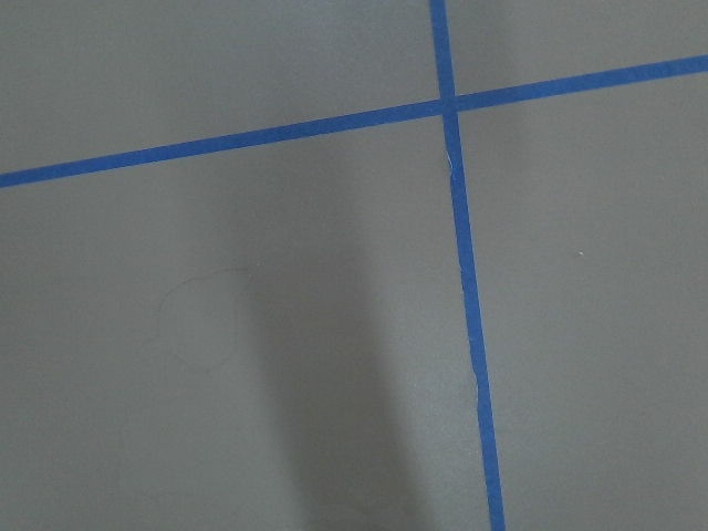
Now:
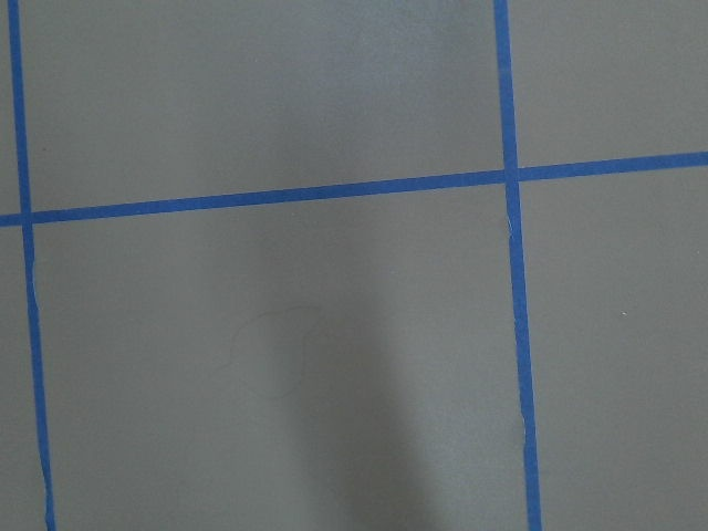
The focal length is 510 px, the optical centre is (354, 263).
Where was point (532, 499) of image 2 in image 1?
[490, 460]
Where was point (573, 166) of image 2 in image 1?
[516, 90]
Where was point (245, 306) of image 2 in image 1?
[167, 273]
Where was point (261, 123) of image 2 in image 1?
[167, 66]
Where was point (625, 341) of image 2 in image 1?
[583, 283]
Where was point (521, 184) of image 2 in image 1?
[460, 114]
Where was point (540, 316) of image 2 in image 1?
[488, 262]
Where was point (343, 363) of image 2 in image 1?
[278, 327]
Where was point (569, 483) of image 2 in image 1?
[528, 442]
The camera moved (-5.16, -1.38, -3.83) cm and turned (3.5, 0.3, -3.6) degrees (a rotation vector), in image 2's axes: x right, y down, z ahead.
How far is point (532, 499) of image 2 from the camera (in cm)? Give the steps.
In image 1: (490, 460)
Lens distortion: small
Corrected for the turn = (490, 460) rotated by (-3.5, -0.3, 3.6) degrees = (477, 505)
Shift in x = 477 − 532 = -55 px
Pixels from centre = 477 − 354 = 123 px
Depth = (focal length × move right − pixels from centre × move ahead) / shift = (510 × (-5.16) − 123 × (-3.83)) / (-55) = (-2631.6 − (-471.09)) / (-55) = -2160.51 / (-55) = 39.3 cm
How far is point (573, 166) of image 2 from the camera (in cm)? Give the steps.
In image 1: (516, 90)
Lens distortion: small
Corrected for the turn = (516, 90) rotated by (-3.5, -0.3, 3.6) degrees = (520, 134)
Shift in x = 520 − 573 = -53 px
Pixels from centre = 520 − 354 = 166 px
Depth = (focal length × move right − pixels from centre × move ahead) / shift = (510 × (-5.16) − 166 × (-3.83)) / (-53) = (-2631.6 − (-635.78)) / (-53) = -1995.82 / (-53) = 37.7 cm
